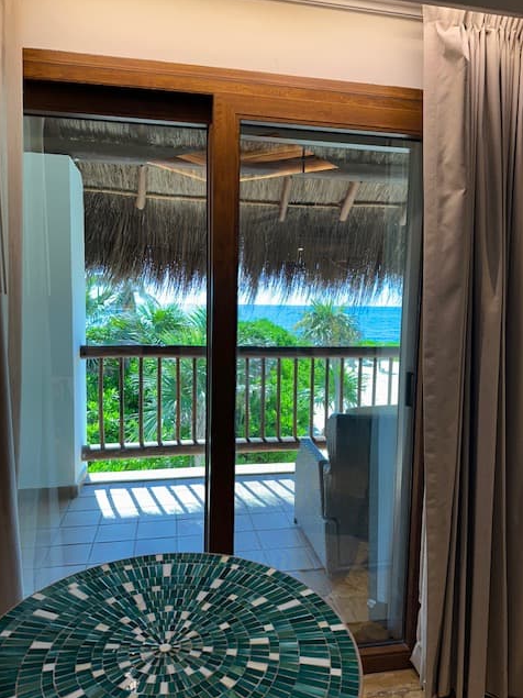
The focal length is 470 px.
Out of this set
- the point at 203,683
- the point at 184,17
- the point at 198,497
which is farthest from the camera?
the point at 198,497

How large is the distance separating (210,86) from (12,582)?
5.34ft

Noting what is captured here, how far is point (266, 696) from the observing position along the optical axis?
24.1 inches

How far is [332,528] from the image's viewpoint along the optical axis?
1.88 m

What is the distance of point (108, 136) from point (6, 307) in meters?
0.68

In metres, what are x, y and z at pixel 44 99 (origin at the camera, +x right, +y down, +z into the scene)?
(-0.69, -0.79, 1.47)

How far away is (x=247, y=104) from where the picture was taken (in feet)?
4.94

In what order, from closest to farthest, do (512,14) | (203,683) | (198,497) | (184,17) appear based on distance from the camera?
1. (203,683)
2. (512,14)
3. (184,17)
4. (198,497)

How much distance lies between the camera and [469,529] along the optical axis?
164cm

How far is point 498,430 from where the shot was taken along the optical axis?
63.2 inches

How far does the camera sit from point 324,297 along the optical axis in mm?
1762

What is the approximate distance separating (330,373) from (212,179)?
830 millimetres

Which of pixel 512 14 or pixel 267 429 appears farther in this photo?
pixel 267 429

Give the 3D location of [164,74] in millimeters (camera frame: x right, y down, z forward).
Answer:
(-301, -851, 1441)

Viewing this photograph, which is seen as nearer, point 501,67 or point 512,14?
point 512,14

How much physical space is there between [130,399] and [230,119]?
1.03m

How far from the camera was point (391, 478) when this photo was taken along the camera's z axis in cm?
186

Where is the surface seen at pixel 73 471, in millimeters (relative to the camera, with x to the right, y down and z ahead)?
(-694, 449, 1715)

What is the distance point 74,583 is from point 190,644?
28 cm

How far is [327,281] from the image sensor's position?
1757 millimetres

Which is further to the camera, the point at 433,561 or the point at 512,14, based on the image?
the point at 433,561

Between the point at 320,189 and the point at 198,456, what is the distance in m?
1.09

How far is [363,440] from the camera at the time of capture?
1857 mm
